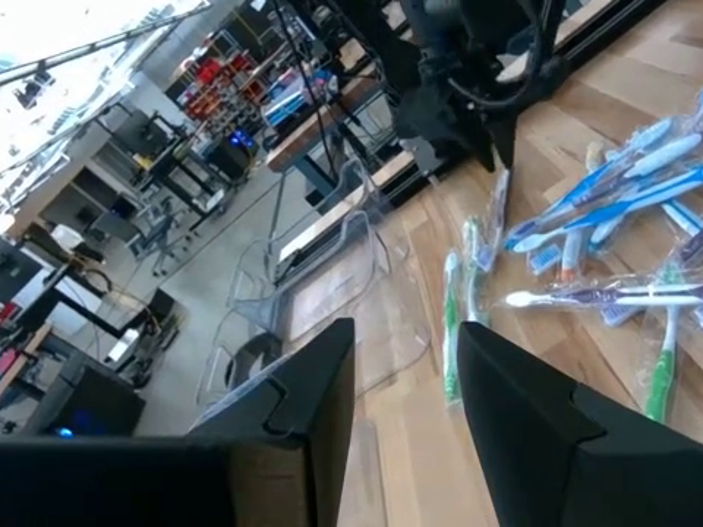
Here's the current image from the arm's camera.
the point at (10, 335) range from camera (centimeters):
369.9
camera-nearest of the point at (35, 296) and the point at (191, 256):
point at (35, 296)
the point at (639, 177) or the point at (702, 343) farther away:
point at (639, 177)
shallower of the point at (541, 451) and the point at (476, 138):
point at (541, 451)
